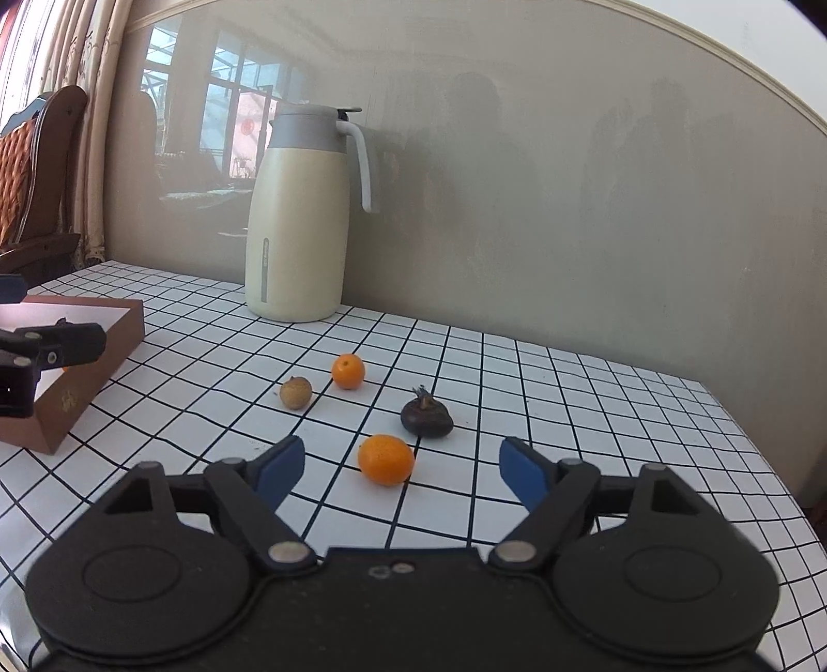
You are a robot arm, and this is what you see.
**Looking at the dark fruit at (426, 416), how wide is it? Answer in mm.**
~40 millimeters

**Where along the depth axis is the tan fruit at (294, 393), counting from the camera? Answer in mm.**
~305 millimeters

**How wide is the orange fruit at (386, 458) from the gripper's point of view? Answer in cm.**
~3.7 centimeters

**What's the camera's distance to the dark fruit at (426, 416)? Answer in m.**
~0.299 meters

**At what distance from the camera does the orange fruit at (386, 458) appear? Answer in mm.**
~240 millimeters

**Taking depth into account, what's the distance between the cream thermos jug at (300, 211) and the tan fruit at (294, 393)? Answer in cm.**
~23.2 centimeters

